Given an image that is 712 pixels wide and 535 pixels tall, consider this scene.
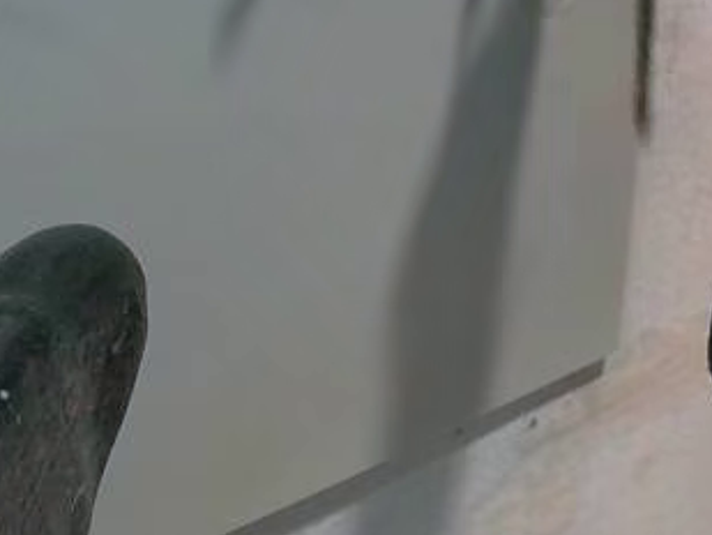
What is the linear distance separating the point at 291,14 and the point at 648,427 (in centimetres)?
24.2

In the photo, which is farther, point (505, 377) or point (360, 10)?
point (505, 377)

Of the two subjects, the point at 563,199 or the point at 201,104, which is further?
the point at 563,199

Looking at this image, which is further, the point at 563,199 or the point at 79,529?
the point at 563,199

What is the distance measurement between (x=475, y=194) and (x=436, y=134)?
0.025m

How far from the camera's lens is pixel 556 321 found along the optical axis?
296 millimetres

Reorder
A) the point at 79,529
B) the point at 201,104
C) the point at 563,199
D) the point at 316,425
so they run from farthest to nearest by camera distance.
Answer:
the point at 563,199 > the point at 316,425 > the point at 201,104 > the point at 79,529

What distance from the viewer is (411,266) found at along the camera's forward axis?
242mm

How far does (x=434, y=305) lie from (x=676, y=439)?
0.590ft

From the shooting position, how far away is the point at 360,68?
21.0cm

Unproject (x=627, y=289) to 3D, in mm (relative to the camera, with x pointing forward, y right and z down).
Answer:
(325, 94, 7)

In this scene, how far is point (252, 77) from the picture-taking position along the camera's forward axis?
19.1 cm

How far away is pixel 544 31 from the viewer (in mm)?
248

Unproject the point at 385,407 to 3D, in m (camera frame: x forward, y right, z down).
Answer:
(0.255, 0.008, 0.037)

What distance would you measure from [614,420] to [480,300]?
0.110m

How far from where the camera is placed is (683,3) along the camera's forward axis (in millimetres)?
297

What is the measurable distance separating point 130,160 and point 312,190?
0.154ft

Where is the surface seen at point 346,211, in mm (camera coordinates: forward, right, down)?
(221, -2, -13)

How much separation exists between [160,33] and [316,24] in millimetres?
37

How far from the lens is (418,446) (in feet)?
0.890

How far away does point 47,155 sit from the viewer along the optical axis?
168 millimetres

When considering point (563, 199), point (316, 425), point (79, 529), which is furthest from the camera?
point (563, 199)

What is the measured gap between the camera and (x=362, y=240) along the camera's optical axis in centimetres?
22.8
